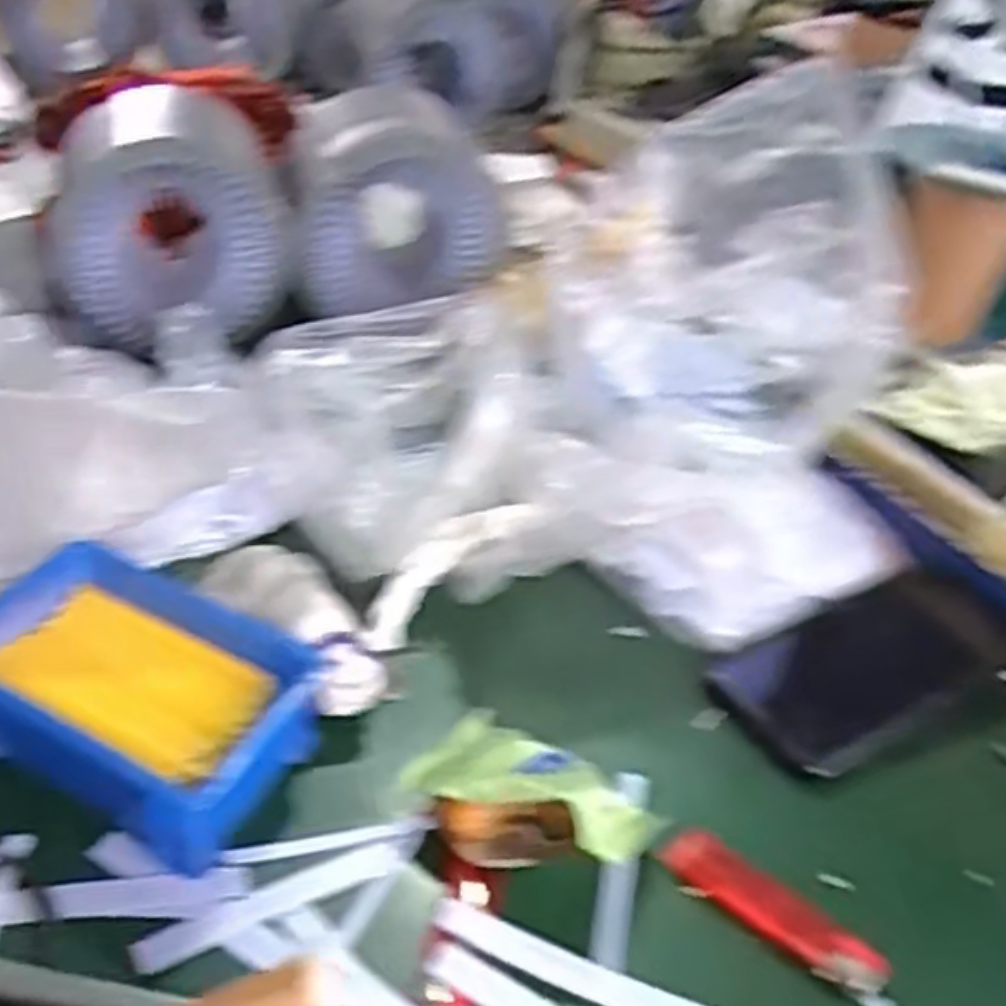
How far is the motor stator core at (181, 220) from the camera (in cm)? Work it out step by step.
Edge pixels: (148, 84), (148, 354)
Real size ~ 19.1 cm
Size in pixels = 354 - 84 = 270 px
Focal length ~ 1080 px
Depth = focal length * real size / size in pixels = 1080 * 19.1 / 270 = 76.4 cm
